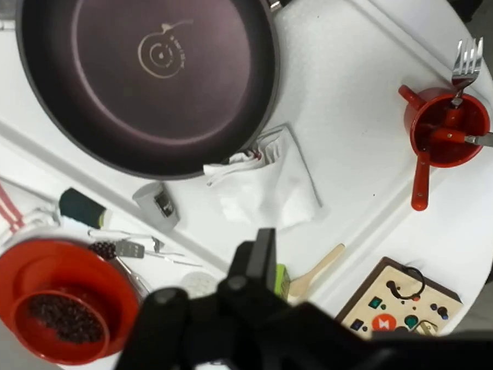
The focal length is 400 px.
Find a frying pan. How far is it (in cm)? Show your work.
Location: (149, 98)
Edge pixels: (32, 90), (276, 90)
Span in the image = 276 − 32 = 244 px
Actual span ≈ 30.6 cm
Depth = focal length × actual span / span in the image = 400 × 30.6 / 244 = 50.2 cm
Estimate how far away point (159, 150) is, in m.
0.57
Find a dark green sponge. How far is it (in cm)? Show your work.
Location: (79, 207)
Edge pixels: (59, 198), (104, 216)
Span in the image = √((104 − 59)² + (216 − 198)²) = 48 px
Actual span ≈ 7.3 cm
Depth = focal length × actual span / span in the image = 400 × 7.3 / 48 = 60.8 cm
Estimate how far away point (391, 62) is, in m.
0.51
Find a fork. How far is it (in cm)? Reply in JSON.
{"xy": [466, 81], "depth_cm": 41.9}
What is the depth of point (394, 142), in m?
0.56
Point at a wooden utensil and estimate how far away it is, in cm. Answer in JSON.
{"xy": [318, 270], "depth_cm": 63.9}
